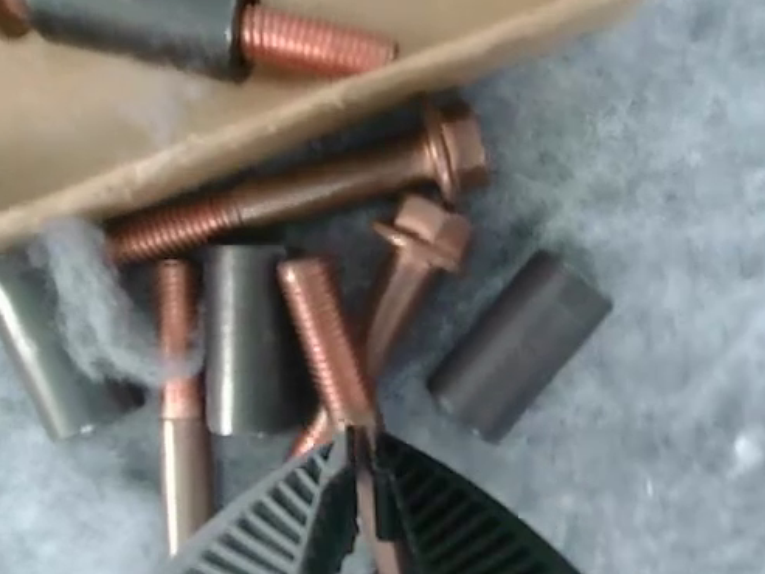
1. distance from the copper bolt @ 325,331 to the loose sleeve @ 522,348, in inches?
1.5 in
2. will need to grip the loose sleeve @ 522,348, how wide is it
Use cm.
1.9 cm
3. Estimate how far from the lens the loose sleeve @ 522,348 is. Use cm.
14.0 cm
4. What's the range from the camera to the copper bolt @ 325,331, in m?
0.133 m
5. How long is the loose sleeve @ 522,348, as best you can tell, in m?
0.038 m
